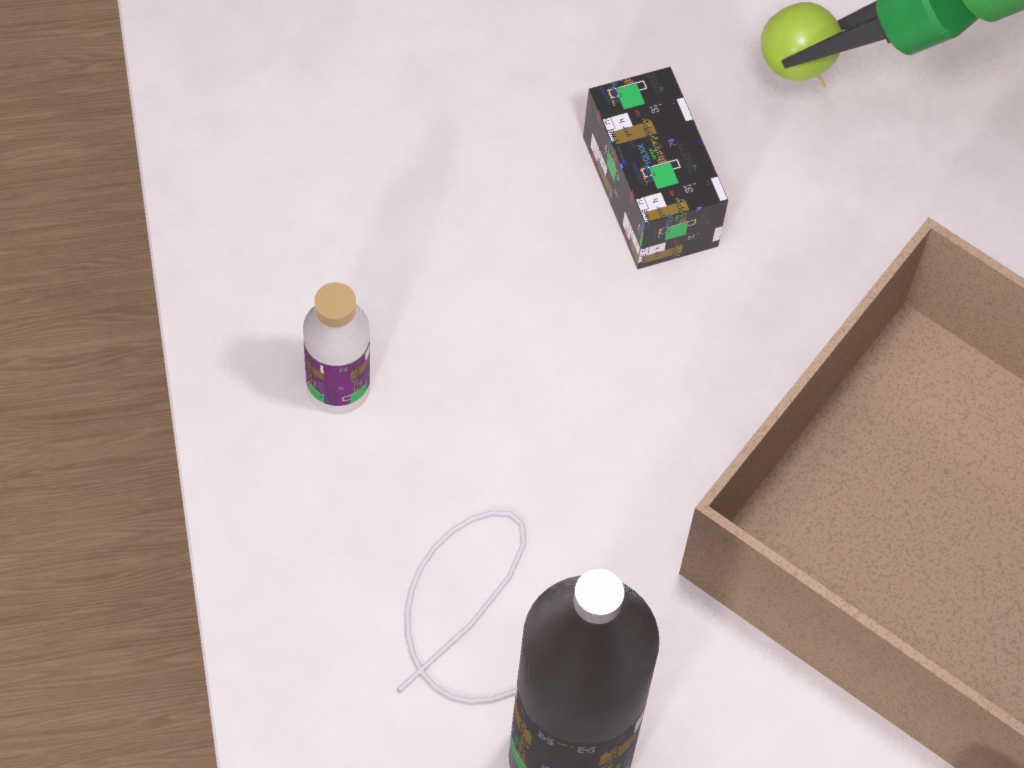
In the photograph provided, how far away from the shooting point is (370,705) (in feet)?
6.535

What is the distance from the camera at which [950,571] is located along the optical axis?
205.4 centimetres

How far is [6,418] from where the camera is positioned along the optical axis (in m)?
2.986

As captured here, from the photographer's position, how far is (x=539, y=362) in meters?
2.121

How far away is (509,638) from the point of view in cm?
201.9

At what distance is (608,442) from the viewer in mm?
2093

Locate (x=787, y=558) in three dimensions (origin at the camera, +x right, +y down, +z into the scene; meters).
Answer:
(0.204, 0.129, 2.053)

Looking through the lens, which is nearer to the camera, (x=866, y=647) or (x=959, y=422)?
(x=866, y=647)

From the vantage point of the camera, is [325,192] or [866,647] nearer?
[866,647]

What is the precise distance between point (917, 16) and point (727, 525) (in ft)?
1.251

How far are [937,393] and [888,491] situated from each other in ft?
0.307

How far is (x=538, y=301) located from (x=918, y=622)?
383mm

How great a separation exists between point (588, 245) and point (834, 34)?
0.840ft

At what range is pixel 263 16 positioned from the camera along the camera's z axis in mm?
2253

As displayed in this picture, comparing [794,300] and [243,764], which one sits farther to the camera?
[794,300]

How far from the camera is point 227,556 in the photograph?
2.039 metres

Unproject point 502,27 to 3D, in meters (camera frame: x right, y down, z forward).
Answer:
(-0.008, -0.291, 2.257)

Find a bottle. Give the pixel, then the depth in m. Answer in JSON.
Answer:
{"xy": [336, 350], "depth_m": 2.005}
